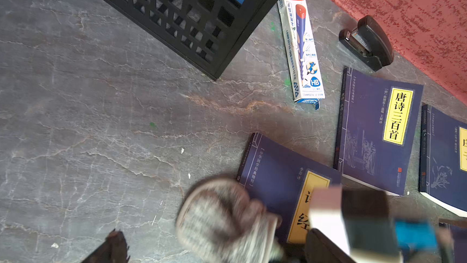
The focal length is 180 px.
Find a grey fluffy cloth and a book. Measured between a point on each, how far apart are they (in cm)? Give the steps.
Grey fluffy cloth: at (226, 226), depth ≈ 18.8 cm
Book: at (379, 104), depth ≈ 32.6 cm
Gap in the image plane ≈ 31.4 cm
Depth gap = 32.6 - 18.8 = 13.8 cm
Total distance = sqrt(gap in the image plane^2 + depth gap^2) = sqrt(31.4^2 + 13.8^2) = 34.3 cm
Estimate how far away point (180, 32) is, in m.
0.205
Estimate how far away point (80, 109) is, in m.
0.193
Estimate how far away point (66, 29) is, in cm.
20.0
